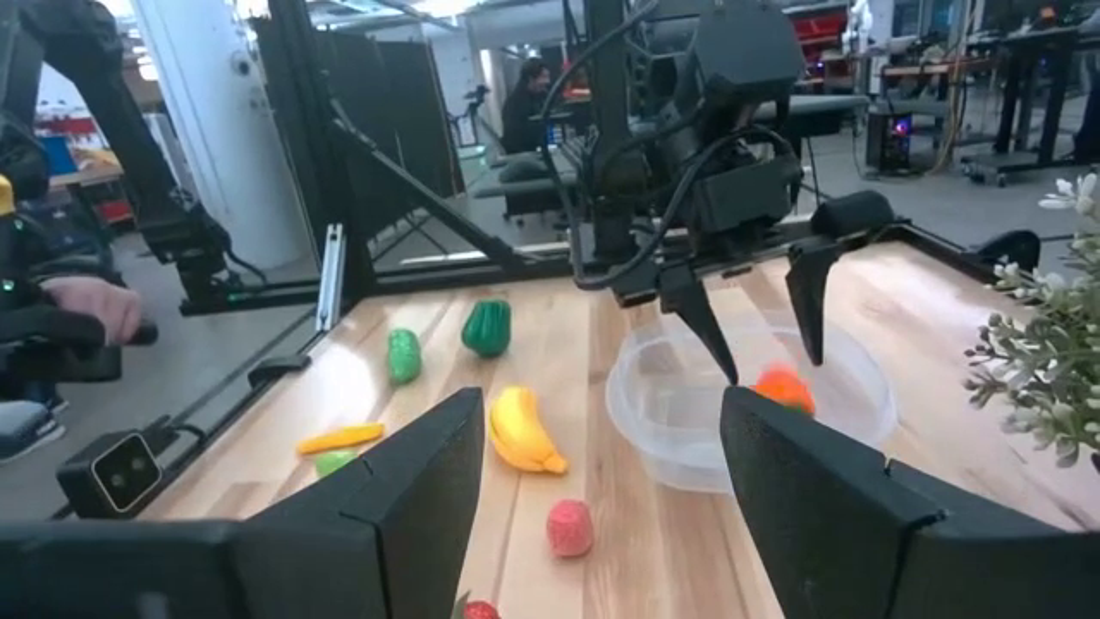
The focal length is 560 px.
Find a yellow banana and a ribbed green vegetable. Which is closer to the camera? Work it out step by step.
Yellow banana: pixel (525, 447), depth ≈ 37.3 cm
Ribbed green vegetable: pixel (487, 332), depth ≈ 54.1 cm
Compare the depths: 37.3 < 54.1
Closer: yellow banana
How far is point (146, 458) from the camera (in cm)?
40.3
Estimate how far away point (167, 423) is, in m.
0.444
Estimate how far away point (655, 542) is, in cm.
31.1
